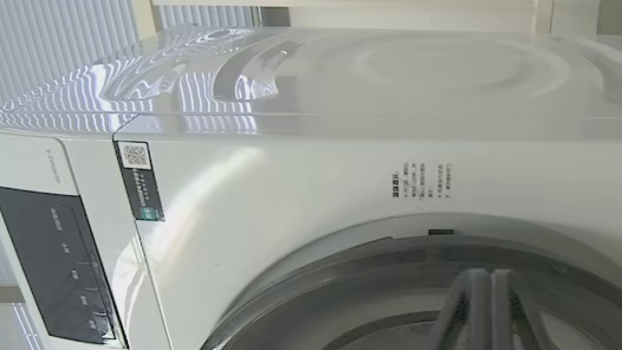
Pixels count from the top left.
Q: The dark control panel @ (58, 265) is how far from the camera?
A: 50.1 cm
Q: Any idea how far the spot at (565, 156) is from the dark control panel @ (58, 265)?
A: 39.1 cm
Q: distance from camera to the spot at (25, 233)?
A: 49.9 cm
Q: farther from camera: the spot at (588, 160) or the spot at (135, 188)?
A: the spot at (135, 188)
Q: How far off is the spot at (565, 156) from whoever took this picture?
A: 38.9 cm
